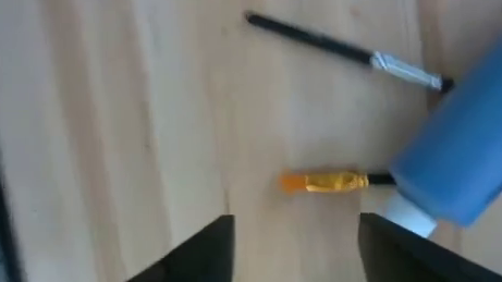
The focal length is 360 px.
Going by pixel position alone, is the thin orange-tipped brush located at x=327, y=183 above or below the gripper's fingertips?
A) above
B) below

A)

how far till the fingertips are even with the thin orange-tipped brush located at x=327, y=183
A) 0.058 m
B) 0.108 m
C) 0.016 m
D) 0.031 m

B)

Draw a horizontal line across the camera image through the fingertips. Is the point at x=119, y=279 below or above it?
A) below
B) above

A)

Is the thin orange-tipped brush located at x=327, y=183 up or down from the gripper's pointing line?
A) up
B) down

B)

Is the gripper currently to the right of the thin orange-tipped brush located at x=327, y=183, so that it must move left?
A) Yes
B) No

B)

